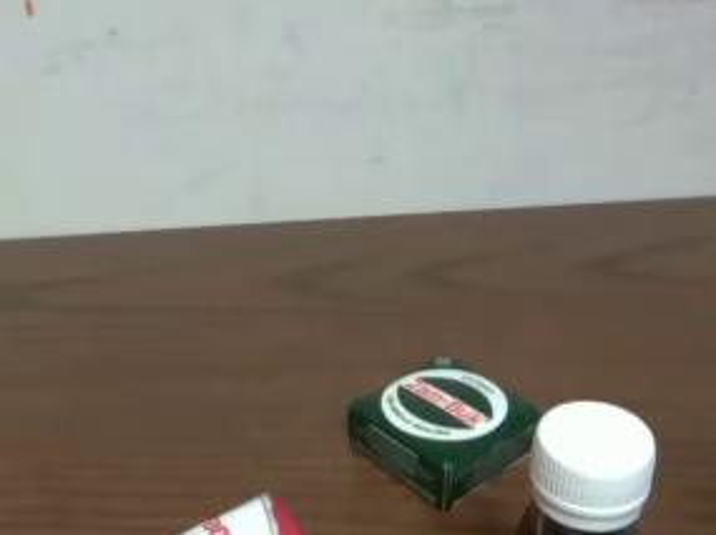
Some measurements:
Set the gripper width for the white ribbed cap located at (x=591, y=443): how wide is it?

2.9 cm

Set the gripper width for the green box located at (x=440, y=425): how wide is it?

6.5 cm

When you look at this photo, can you tell me which of the two, the white ribbed cap located at (x=591, y=443) or the green box located at (x=440, y=425), is positioned farther away from the camera that took it?

the green box

